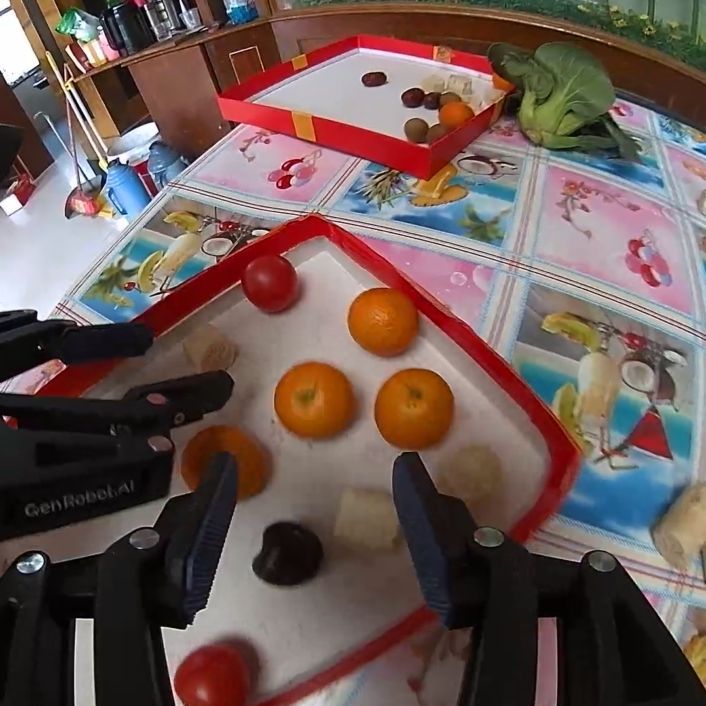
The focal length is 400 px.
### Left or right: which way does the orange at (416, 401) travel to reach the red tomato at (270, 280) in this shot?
left

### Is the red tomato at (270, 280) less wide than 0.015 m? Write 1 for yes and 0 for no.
0

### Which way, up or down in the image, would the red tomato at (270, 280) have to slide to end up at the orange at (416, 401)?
down

